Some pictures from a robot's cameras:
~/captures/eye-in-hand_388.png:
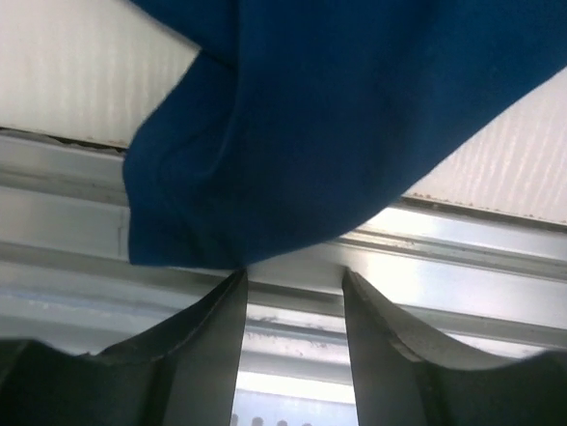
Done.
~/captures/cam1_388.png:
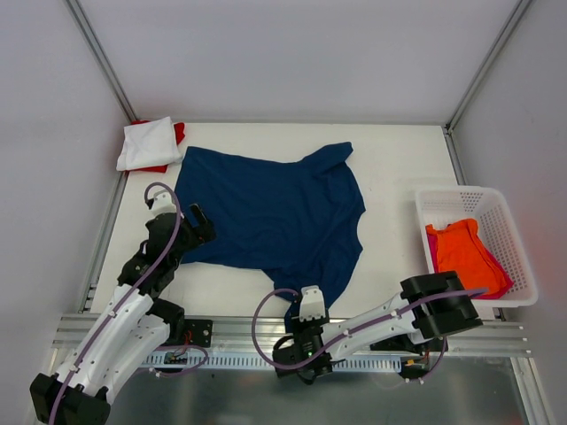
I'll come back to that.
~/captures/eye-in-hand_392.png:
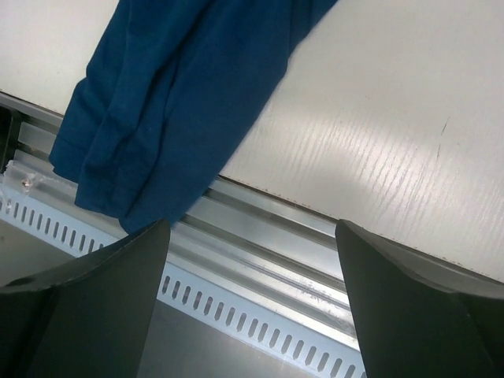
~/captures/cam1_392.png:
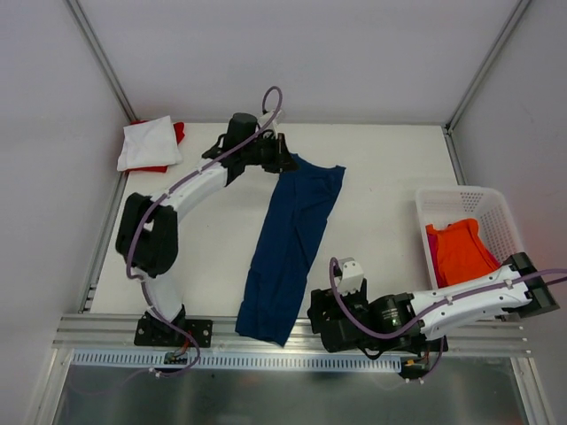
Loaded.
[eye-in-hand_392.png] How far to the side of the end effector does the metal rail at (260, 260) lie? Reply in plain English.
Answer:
The side-to-side move that centers the gripper on the metal rail at (260, 260) is 0.7 cm right.
